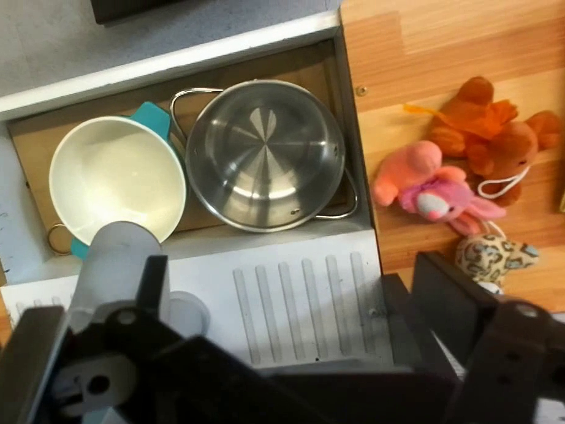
Width-wise, the metal pot comes in at 13 centimeters.
Of the pink toy at pixel (x=441, y=200) and the metal pot, the camera is closer to the pink toy.
